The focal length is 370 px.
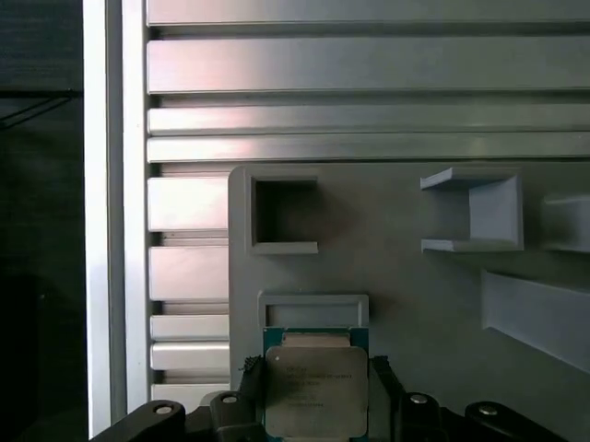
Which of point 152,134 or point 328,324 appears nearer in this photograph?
point 328,324

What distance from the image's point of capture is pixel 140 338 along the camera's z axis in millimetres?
211

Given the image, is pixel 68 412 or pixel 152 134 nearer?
pixel 152 134

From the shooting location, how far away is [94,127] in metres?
0.21

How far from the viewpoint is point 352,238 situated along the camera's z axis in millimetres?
204

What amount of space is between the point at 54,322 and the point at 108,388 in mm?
1022

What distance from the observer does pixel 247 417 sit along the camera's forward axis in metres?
0.10

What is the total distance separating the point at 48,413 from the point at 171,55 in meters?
1.22

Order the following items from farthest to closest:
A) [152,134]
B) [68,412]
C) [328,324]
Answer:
1. [68,412]
2. [152,134]
3. [328,324]

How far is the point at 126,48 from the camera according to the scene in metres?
0.21

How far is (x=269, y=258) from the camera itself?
204 mm

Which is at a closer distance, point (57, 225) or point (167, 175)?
point (167, 175)

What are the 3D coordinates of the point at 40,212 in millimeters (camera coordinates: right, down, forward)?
(-732, -36, 1047)

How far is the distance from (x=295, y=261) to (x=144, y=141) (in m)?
0.11

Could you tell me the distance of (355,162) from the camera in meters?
0.21

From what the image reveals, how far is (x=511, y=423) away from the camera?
0.323 ft

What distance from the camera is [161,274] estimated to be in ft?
0.69

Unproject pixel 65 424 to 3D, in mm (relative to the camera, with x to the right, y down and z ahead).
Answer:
(-650, 573, 1034)

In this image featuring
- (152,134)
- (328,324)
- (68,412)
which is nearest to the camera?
(328,324)

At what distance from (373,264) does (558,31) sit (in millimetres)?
177

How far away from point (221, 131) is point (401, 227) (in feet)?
0.38

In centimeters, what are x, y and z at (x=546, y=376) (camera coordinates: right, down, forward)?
(14.3, 8.6, 20.4)

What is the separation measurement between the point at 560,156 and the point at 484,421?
0.18 m
